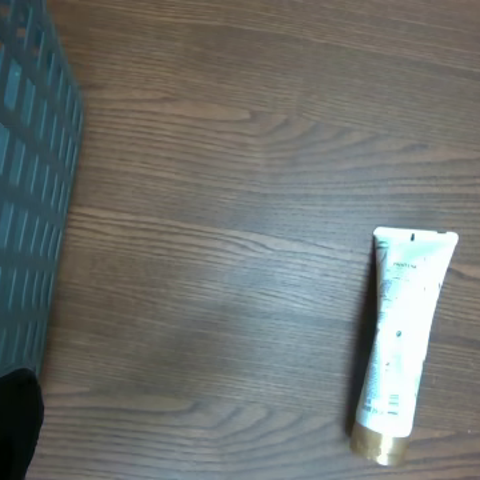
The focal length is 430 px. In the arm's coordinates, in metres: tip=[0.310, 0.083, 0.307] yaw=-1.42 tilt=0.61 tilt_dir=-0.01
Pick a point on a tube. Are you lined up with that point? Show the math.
Tube: pixel (412, 251)
Where the gripper would land, going straight down: (222, 324)
Gap right in the image ≈ 0.173 m
Gap up in the image ≈ 0.069 m
Image right, in the arm's axes = (cos(yaw), sin(yaw)) = (cos(-1.42), sin(-1.42)) = (0.150, -0.989)
Image up, in the arm's axes = (-sin(yaw), cos(yaw)) = (0.989, 0.150)
Move = gap right × image right + gap up × image up = 0.173 × (0.150, -0.989) + 0.069 × (0.989, 0.150) = (0.094, -0.161) m
Target = tip + move = (0.310, 0.083) + (0.094, -0.161) = (0.404, -0.078) m
Length of the move = √(0.094² + (-0.161)²) = 0.186 m
Lined up (within 0.02 m)? 0.186 ≥ 0.02, so no
